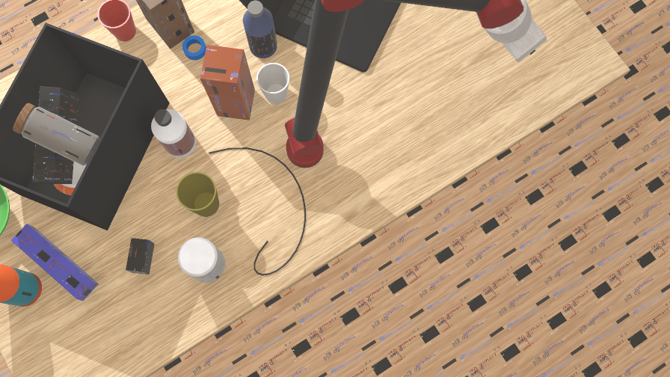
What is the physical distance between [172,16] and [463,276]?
1248 mm

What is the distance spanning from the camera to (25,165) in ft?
4.566

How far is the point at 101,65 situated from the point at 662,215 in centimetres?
179.1

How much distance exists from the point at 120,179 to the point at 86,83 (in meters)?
0.259

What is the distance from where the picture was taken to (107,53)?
1298 millimetres

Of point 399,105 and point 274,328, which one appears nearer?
point 399,105

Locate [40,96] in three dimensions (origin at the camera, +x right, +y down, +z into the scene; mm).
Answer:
(-540, -169, 1263)

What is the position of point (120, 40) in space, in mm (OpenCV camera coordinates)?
(-469, -325, 1506)

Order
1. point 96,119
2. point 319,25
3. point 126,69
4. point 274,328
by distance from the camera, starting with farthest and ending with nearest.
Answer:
point 274,328
point 96,119
point 126,69
point 319,25

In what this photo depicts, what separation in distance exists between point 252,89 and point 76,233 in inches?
18.37

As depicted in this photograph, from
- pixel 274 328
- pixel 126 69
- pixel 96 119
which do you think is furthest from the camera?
pixel 274 328

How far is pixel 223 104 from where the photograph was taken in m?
1.395

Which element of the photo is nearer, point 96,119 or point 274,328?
point 96,119

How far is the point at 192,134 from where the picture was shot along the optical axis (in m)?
1.425

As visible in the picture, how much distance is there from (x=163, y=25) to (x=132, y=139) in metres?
0.249

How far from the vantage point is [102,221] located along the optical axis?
1.370 m

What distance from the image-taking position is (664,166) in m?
2.282

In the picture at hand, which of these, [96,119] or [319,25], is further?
[96,119]

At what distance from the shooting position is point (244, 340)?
213.5cm

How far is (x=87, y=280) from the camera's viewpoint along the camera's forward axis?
1.349 meters

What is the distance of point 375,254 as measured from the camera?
7.230 ft

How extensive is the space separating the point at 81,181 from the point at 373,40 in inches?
26.85

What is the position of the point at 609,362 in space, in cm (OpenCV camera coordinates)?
(84.9, 53.7, 212.8)
